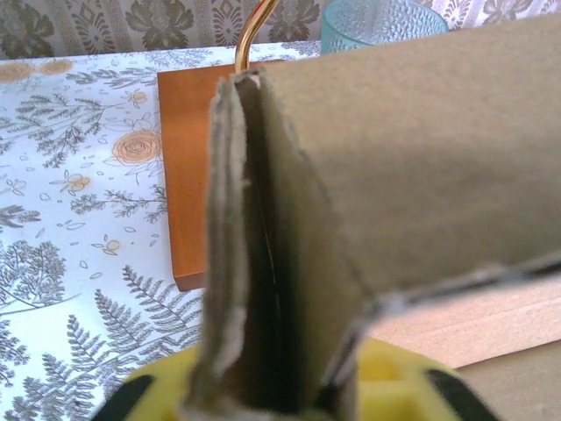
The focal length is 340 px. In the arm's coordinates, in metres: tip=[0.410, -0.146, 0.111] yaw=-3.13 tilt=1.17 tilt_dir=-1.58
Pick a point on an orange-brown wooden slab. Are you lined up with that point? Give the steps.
Orange-brown wooden slab: at (188, 91)
Going straight down, the gripper lands at: (280, 408)
Gap right in the picture: about -0.079 m
Gap up in the picture: about 0.231 m
Picture right, in the arm's axes = (cos(yaw), sin(yaw)) = (cos(-3.13), sin(-3.13)) = (-1.000, -0.012)
Picture up, in the arm's axes = (-sin(yaw), cos(yaw)) = (0.012, -1.000)
Move = gap right * picture right + gap up * picture up = -0.079 * (-1.000, -0.012) + 0.231 * (0.012, -1.000) = (0.082, -0.230) m
Target = tip + move = (0.410, -0.146) + (0.082, -0.230) = (0.492, -0.376) m
Distance to move = sqrt(0.082^2 + (-0.230)^2) = 0.244 m
Lined up (within 0.02 m)? 0.244 >= 0.02, so no
